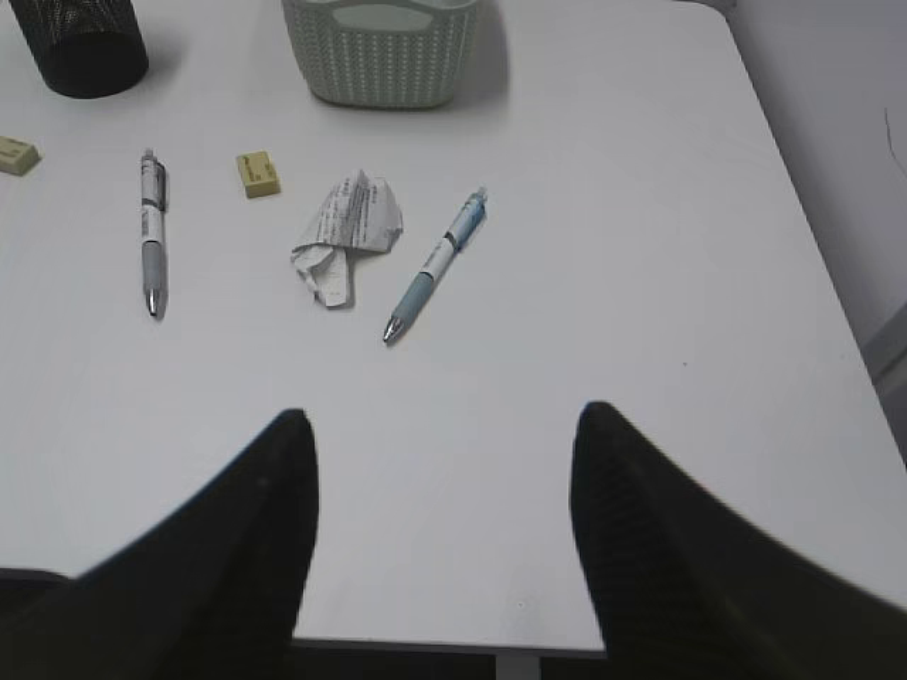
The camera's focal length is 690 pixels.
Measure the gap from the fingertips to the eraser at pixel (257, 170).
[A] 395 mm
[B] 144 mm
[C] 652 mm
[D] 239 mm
A
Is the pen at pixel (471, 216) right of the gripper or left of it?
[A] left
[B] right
B
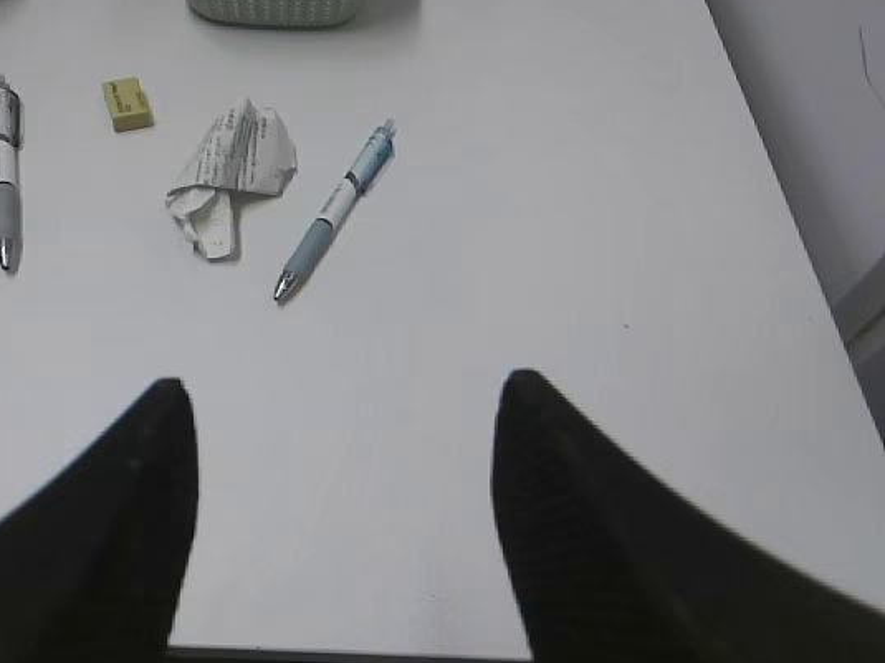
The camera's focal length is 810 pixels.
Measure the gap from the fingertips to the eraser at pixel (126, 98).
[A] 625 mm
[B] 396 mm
B
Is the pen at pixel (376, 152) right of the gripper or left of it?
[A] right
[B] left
A
